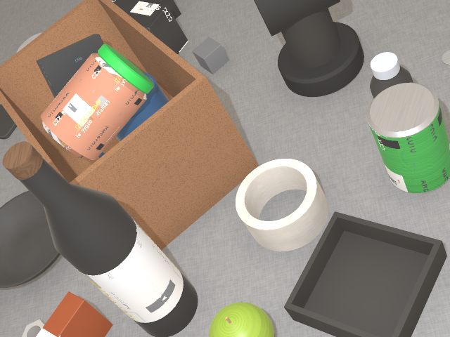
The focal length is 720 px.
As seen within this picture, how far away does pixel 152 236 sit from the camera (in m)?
0.878

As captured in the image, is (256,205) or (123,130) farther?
(123,130)

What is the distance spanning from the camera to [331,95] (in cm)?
94.3

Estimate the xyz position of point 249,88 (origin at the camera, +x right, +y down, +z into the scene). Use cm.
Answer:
(3.5, -11.4, 101.5)

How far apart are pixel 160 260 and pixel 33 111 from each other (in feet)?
1.279

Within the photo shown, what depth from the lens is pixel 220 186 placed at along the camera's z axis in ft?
2.947

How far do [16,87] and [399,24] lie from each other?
0.536m

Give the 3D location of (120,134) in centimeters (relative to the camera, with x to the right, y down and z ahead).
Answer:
(-13.8, -4.5, 94.6)

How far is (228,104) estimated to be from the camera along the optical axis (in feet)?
3.318

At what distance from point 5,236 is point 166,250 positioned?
0.871 feet

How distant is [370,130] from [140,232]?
32.5cm

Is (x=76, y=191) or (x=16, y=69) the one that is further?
(x=16, y=69)

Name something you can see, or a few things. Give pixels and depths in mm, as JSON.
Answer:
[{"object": "can", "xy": [410, 137], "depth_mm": 722}]

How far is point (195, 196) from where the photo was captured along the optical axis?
0.884 m

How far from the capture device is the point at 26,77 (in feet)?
3.293

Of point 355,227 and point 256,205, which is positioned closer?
point 355,227

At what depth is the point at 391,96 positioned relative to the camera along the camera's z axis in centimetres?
75.4

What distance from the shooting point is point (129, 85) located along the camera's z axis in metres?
0.853
